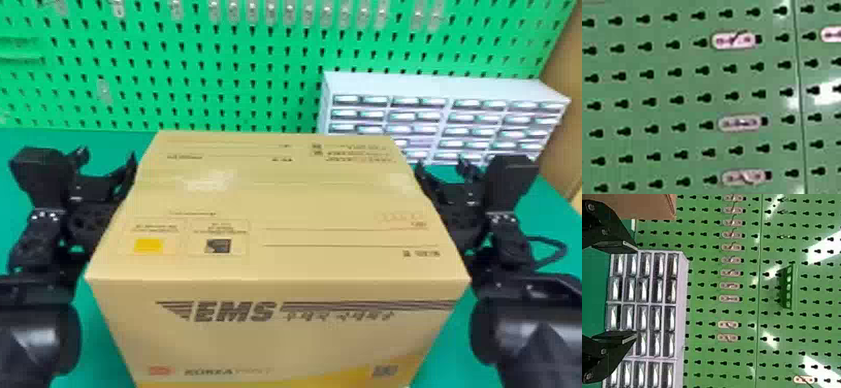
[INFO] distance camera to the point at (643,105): 0.675 metres.
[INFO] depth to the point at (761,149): 0.700 metres.
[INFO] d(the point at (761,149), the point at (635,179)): 0.236 metres.
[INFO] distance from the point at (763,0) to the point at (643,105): 0.284 metres.
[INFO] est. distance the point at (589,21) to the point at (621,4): 0.064 metres.
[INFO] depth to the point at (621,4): 0.690 metres.
